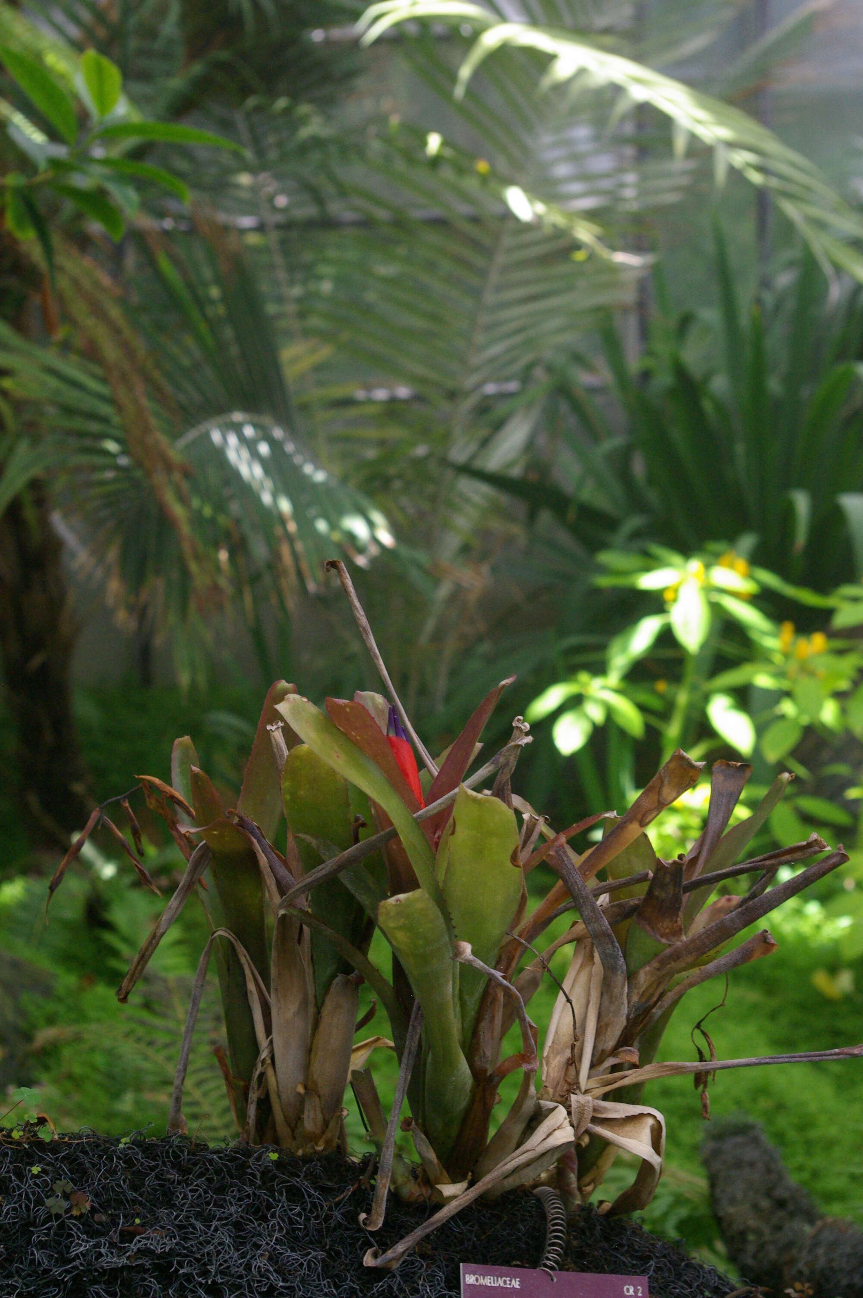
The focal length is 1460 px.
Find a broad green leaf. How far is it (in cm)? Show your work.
Pixel: (480, 886)
Endpoints: (467, 1045), (483, 796)
Span in pixels = sqrt((483 - 467)^2 + (1045 - 796)^2) = 250 px
Actual span ≈ 13.9 cm
Depth = focal length * actual span / span in pixels = 1460 * 13.9 / 250 = 81.2 cm
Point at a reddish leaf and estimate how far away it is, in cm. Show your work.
Pixel: (461, 756)
Endpoints: (428, 824), (508, 676)
Span in pixels = sqrt((508 - 428)^2 + (824 - 676)^2) = 168 px
Actual span ≈ 9.9 cm
Depth = focal length * actual span / span in pixels = 1460 * 9.9 / 168 = 86.0 cm
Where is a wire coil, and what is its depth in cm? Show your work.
Pixel: (553, 1227)
Endpoints: (549, 1185), (555, 1270)
Span in pixels = sqrt((555 - 549)^2 + (1270 - 1185)^2) = 85 px
Actual span ≈ 4.9 cm
Depth = focal length * actual span / span in pixels = 1460 * 4.9 / 85 = 84.2 cm
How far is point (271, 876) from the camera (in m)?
0.877
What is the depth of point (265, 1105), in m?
0.920
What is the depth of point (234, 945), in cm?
90.3
